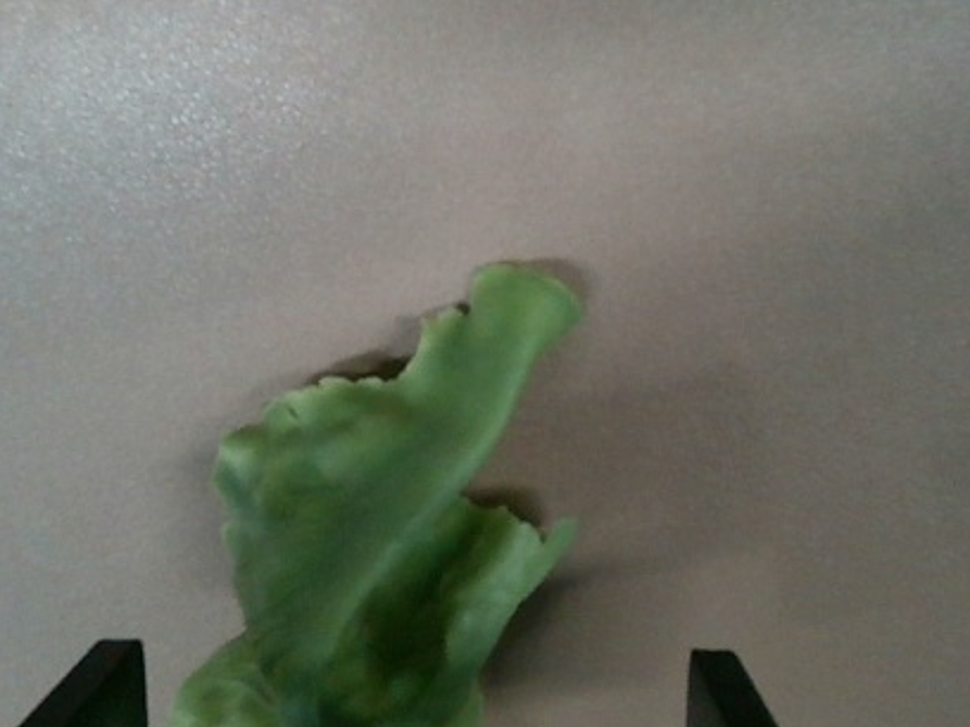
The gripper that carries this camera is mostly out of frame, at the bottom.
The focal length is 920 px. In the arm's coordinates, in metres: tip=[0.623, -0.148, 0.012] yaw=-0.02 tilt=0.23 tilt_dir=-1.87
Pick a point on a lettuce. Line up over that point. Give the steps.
Lettuce: at (376, 621)
Where the gripper would land: (417, 693)
Gap right in the image ≈ -0.005 m
Gap up in the image ≈ 0.020 m
Image right, in the arm's axes = (cos(yaw), sin(yaw)) = (cos(-0.02), sin(-0.02)) = (1.000, -0.020)
Image up, in the arm's axes = (-sin(yaw), cos(yaw)) = (0.020, 1.000)
Move = gap right · image right + gap up · image up = -0.005 · (1.000, -0.020) + 0.020 · (0.020, 1.000) = (-0.005, 0.020) m
Target = tip + move = (0.623, -0.148) + (-0.005, 0.020) = (0.618, -0.128) m
Distance to move = √((-0.005)² + 0.020²) = 0.021 m
Lined up before the move (within 0.02 m)? 0.021 ≥ 0.02, so no
